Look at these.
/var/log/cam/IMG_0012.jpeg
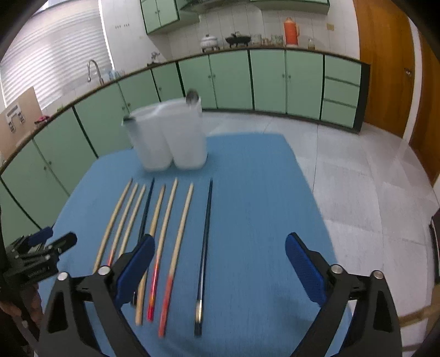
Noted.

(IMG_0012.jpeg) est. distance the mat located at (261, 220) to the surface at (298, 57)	1.622 meters.
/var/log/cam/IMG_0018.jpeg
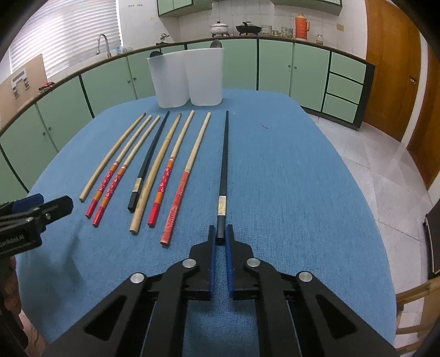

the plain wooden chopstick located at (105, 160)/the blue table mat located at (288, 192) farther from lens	The plain wooden chopstick.
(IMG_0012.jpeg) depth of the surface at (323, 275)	0.060 meters.
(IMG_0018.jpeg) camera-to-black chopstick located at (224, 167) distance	0.173 meters.
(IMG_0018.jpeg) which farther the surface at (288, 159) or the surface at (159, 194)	The surface at (288, 159).
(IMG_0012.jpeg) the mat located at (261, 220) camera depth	0.222 meters.
